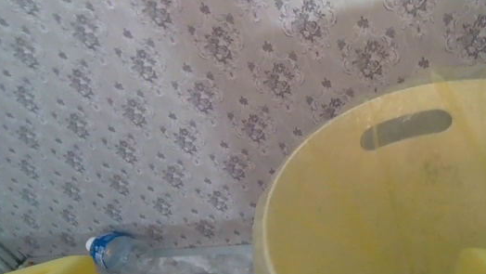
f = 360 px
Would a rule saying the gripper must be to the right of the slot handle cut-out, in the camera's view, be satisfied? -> No.
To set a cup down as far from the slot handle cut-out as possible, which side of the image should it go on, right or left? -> Left.
